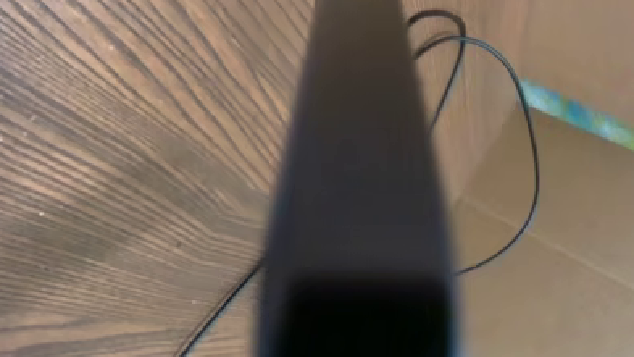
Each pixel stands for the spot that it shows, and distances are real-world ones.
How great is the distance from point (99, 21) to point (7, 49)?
36 mm

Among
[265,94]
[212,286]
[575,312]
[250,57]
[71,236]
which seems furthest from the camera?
[575,312]

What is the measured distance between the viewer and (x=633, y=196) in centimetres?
86.3

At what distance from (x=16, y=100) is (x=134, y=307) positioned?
0.154 meters

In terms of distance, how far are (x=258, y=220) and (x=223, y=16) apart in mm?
162

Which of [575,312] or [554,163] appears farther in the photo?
[554,163]

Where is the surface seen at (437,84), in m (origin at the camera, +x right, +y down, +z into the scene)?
(0.129, -0.099, 0.559)

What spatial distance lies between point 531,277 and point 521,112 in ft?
0.989

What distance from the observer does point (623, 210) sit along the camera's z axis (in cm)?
86.0

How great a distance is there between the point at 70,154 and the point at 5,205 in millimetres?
32

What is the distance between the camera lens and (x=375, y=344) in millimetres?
45

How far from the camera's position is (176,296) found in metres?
0.335

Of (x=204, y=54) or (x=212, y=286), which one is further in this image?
(x=212, y=286)

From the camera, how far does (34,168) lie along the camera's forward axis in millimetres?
209

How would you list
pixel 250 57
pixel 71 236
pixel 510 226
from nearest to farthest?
1. pixel 71 236
2. pixel 250 57
3. pixel 510 226

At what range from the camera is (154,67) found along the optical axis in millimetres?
236

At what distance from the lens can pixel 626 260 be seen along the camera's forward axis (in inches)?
32.73

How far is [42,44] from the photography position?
0.623 ft

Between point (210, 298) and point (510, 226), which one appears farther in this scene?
point (510, 226)

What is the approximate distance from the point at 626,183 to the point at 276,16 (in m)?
0.805

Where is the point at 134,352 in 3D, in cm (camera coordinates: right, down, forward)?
(-11.5, 11.0, 32.6)

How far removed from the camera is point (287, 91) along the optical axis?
1.092ft

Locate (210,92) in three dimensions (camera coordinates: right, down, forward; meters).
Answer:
(-0.055, -0.044, 0.275)
